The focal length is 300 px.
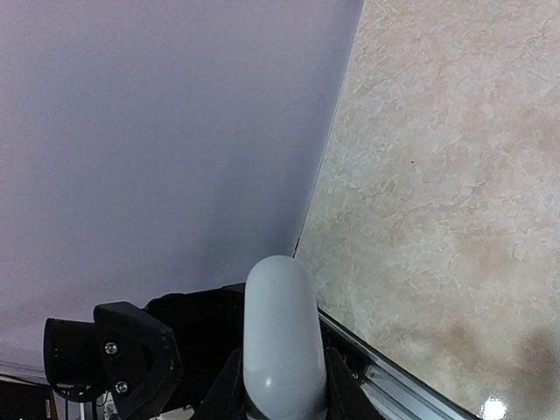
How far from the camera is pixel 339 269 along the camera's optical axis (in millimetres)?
492

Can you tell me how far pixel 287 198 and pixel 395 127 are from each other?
0.267m

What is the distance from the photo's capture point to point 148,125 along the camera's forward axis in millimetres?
444

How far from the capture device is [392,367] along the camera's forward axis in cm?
36.4

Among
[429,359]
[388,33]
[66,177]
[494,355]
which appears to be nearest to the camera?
[494,355]

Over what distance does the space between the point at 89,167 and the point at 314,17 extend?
53.1cm

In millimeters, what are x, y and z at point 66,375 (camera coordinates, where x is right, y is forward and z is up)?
(-165, 162, -128)

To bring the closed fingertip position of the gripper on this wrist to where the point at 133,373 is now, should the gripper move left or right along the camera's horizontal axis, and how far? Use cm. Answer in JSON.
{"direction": "left", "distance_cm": 7.6}

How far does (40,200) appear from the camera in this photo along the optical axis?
37.3 centimetres

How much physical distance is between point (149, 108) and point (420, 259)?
0.472 meters

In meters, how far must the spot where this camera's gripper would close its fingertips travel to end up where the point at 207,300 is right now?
0.102

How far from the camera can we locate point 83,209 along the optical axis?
0.417 metres

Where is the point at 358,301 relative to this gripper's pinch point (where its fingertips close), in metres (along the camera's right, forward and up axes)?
(0.119, 0.350, -0.092)

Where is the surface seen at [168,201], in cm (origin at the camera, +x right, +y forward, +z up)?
(-19.5, 49.3, 1.2)

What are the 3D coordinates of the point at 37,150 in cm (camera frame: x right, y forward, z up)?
(-38.3, 35.3, 9.2)

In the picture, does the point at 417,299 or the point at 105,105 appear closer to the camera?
the point at 417,299

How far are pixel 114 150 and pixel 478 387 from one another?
61.2cm

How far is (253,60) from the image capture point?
0.508 meters

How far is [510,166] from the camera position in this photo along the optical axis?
0.283m

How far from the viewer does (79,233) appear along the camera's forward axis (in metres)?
0.421

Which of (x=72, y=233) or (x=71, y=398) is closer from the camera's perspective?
(x=71, y=398)

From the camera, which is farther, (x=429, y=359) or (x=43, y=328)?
(x=43, y=328)

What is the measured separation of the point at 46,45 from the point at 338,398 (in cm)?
54.8

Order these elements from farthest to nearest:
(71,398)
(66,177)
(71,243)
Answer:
(71,243), (66,177), (71,398)

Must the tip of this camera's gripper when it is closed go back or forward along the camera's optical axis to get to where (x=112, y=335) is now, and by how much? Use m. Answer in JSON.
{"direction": "forward", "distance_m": 0.034}

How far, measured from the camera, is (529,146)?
26.4 centimetres
